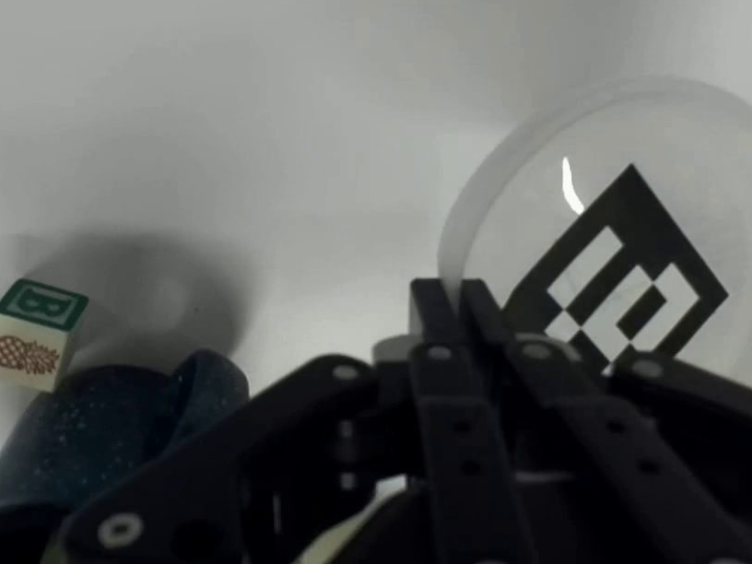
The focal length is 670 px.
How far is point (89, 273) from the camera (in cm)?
28.9
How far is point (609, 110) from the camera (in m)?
0.17
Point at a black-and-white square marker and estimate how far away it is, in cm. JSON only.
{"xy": [615, 278], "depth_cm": 18.7}
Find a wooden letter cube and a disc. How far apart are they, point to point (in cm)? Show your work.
Wooden letter cube: at (30, 334), depth: about 26.6 cm
Disc: at (712, 177), depth: about 18.4 cm
Gap in the image plane: about 22.9 cm
Depth gap = 26.6 - 18.4 = 8.2 cm
Total distance = sqrt(gap in the image plane^2 + depth gap^2) = sqrt(22.9^2 + 8.2^2) = 24.3 cm
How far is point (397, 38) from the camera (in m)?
0.26
